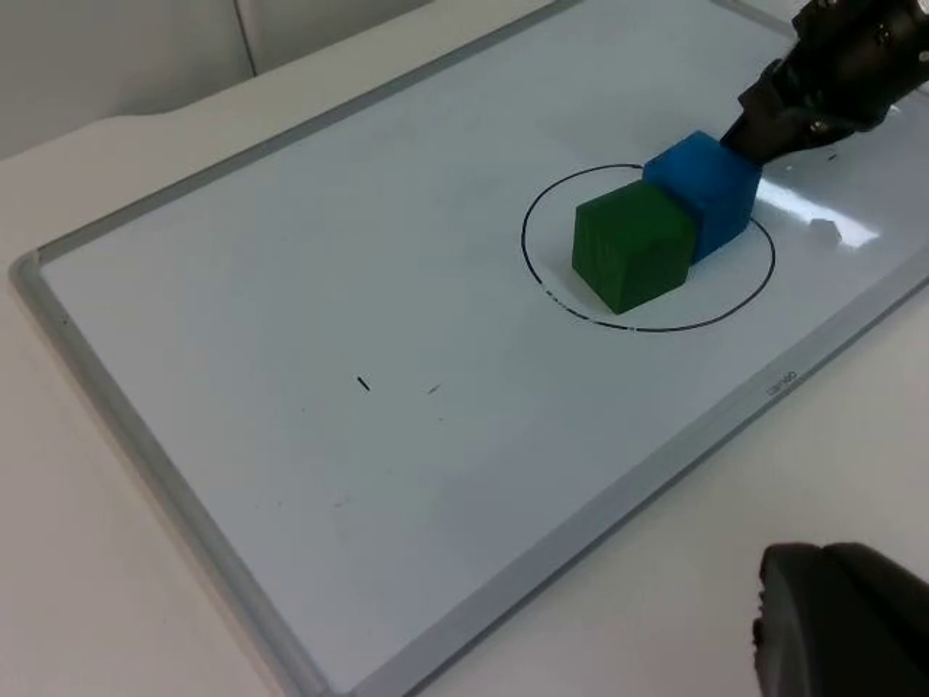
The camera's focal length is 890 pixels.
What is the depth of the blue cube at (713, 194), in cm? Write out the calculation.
True size ≈ 6.7 cm
Edge pixels: (680, 141), (738, 234)
Size in the image = √((738 - 680)² + (234 - 141)²) = 110 px
Depth = focal length × true size / size in the image = 890 × 6.7 / 110 = 54.2 cm
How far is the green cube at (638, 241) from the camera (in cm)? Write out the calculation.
True size ≈ 7.3 cm
Edge pixels: (576, 270), (691, 218)
Size in the image = √((691 - 576)² + (270 - 218)²) = 126 px
Depth = focal length × true size / size in the image = 890 × 7.3 / 126 = 51.6 cm
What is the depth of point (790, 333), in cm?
51.2
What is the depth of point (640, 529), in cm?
43.6
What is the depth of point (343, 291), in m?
0.553
